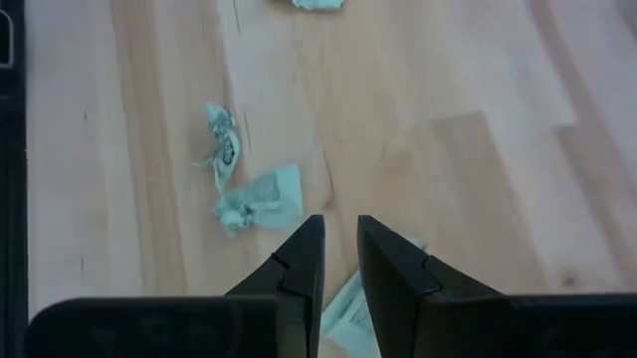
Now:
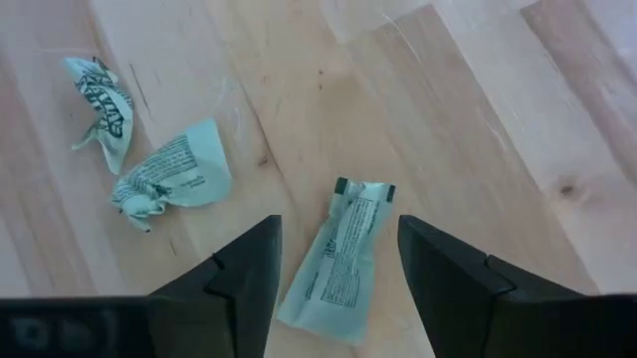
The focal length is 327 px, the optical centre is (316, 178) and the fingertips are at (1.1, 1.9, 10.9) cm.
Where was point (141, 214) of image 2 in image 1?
[233, 225]
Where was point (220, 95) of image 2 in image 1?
[306, 148]
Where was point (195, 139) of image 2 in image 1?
[282, 178]
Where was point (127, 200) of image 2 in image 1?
[226, 213]
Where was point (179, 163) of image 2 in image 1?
[267, 194]
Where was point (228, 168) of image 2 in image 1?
[301, 205]
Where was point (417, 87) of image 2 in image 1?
[459, 172]
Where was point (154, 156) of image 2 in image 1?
[250, 185]
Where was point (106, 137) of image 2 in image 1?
[218, 163]
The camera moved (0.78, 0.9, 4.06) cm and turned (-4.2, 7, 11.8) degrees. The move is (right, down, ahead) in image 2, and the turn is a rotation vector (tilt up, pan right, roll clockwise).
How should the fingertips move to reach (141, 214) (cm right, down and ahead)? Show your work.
In image 1: (233, 225)
Lens distortion: small
Corrected for the turn = (233, 225) rotated by (4.2, -7, -11.8) degrees = (200, 223)
Parallax in x = 200 − 141 = 59 px
Pixels from centre = 200 − 316 = -116 px
Depth = (focal length × move right − pixels from centre × move ahead) ÷ parallax = (327 × 0.78 − (-116) × 4.06) ÷ 59 = (255.06 − (-470.96)) ÷ 59 = 726.02 ÷ 59 = 12.3 cm
Right of the camera = (x − centre x) × depth ÷ focal length = (141 − 316) × 12.3 ÷ 327 = -6.6 cm
Down from the camera = (y − centre y) × depth ÷ focal length = (214 − 178) × 12.3 ÷ 327 = 1.4 cm
Offset = (right, down, depth) − fingertips = (-6.6, 1.4, 12.3) − (1.1, 1.9, 10.9) = (-7.7, -0.5, 1.4) cm
Between the fingers? no
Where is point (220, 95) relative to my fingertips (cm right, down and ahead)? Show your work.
In image 1: (306, 148)
Lens distortion: small
Corrected for the turn = (306, 148) rotated by (4.2, -7, -11.8) degrees = (257, 130)
Parallax in x = 257 − 220 = 37 px
Pixels from centre = 257 − 316 = -59 px
Depth = (focal length × move right − pixels from centre × move ahead) ÷ parallax = (327 × 0.78 − (-59) × 4.06) ÷ 37 = (255.06 − (-239.54)) ÷ 37 = 494.6 ÷ 37 = 13.4 cm
Right of the camera = (x − centre x) × depth ÷ focal length = (220 − 316) × 13.4 ÷ 327 = -3.9 cm
Down from the camera = (y − centre y) × depth ÷ focal length = (95 − 178) × 13.4 ÷ 327 = -3.4 cm
Offset = (right, down, depth) − fingertips = (-3.9, -3.4, 13.4) − (1.1, 1.9, 10.9) = (-5.0, -5.3, 2.5) cm
Between the fingers? no
